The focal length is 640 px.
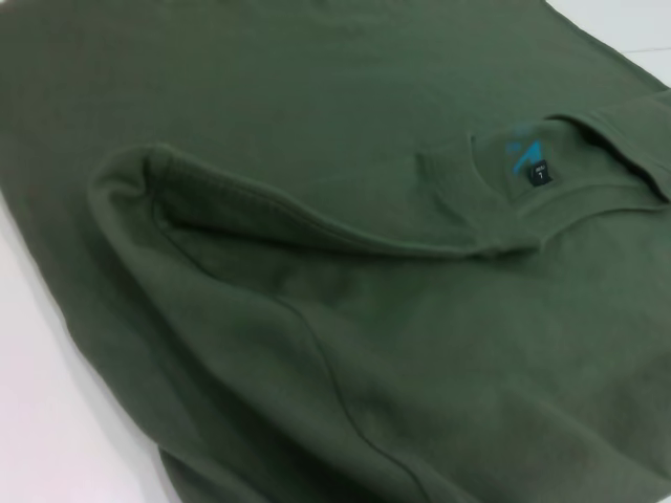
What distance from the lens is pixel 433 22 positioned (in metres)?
0.51

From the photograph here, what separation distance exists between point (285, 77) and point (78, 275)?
198 millimetres

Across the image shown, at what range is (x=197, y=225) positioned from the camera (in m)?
0.29

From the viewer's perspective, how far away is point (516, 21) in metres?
0.56

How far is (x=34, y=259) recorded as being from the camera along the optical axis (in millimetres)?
253

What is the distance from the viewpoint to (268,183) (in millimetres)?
322

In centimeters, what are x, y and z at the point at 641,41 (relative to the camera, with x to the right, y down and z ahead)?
(29.5, -20.2, 60.8)

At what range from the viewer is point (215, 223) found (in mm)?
287

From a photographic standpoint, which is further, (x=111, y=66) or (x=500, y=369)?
(x=111, y=66)

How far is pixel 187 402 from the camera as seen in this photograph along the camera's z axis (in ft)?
0.76

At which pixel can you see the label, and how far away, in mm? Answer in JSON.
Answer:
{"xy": [540, 176], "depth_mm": 396}

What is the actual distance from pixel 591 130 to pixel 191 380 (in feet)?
1.14

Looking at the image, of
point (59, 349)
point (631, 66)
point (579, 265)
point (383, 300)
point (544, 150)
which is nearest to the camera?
point (59, 349)

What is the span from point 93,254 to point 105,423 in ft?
0.25

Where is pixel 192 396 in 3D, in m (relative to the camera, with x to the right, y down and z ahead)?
(-0.049, 0.051, 0.232)

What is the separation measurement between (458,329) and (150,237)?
141 mm

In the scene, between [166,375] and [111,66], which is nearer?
[166,375]

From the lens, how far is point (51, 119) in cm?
31.0
